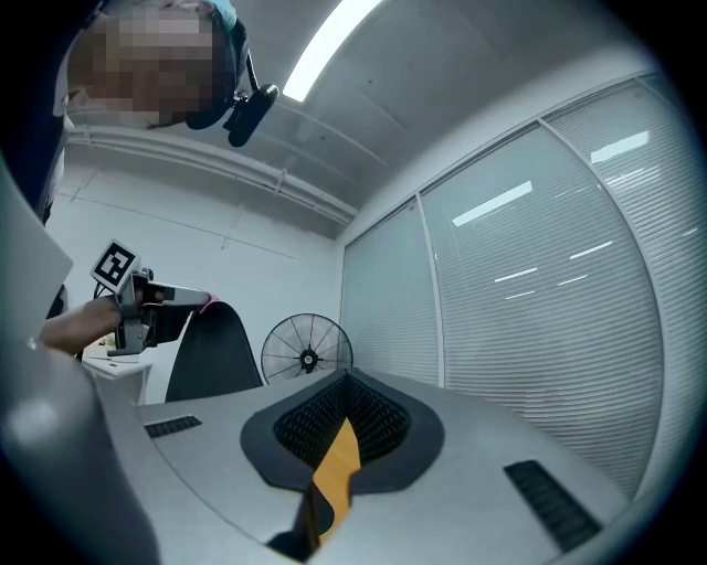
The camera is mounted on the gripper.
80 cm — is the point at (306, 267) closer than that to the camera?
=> no
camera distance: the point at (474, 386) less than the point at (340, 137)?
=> yes
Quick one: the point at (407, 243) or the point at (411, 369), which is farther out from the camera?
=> the point at (407, 243)
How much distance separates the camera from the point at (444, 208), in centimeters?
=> ~97.1 cm
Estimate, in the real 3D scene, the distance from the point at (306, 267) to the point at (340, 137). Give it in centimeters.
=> ~171.3 cm
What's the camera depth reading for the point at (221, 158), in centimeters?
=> ~110.1 cm
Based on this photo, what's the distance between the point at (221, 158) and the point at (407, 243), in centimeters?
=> ~189.0 cm
